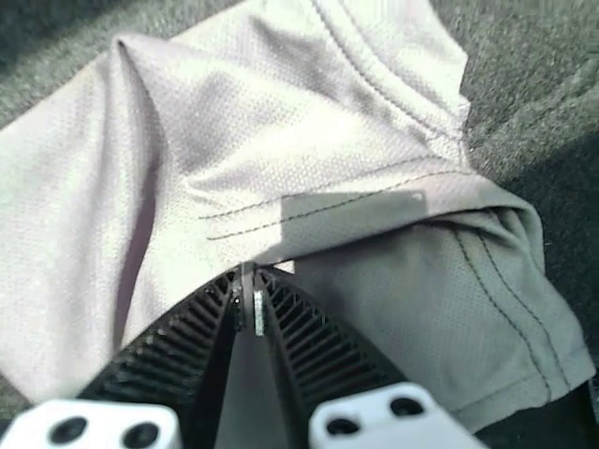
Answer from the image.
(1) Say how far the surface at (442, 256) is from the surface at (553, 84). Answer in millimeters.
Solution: 74 mm
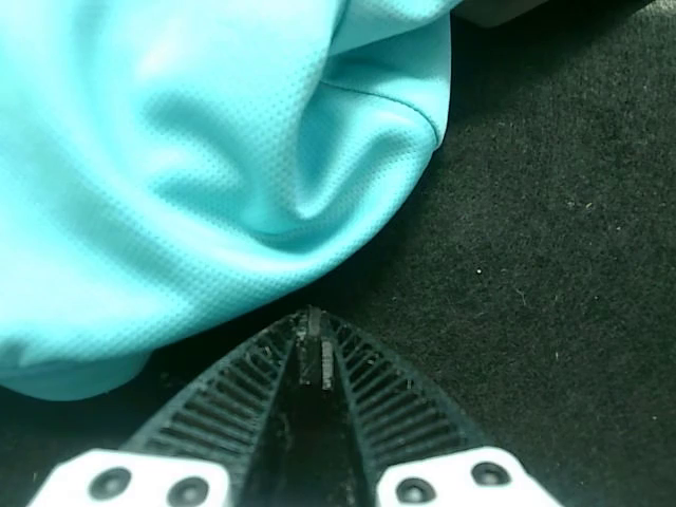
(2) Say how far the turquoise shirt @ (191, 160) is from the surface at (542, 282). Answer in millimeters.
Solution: 110 mm
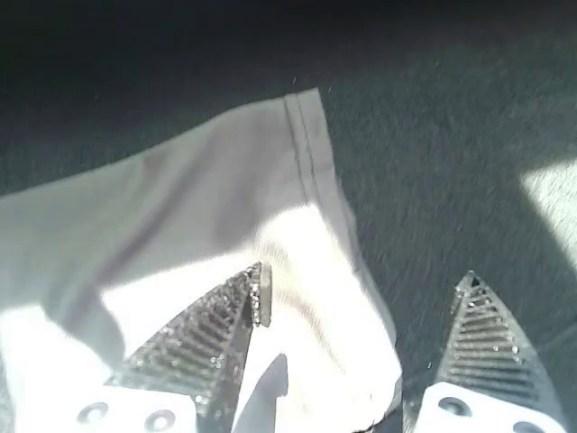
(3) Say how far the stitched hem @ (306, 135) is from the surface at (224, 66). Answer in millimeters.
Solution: 71 mm
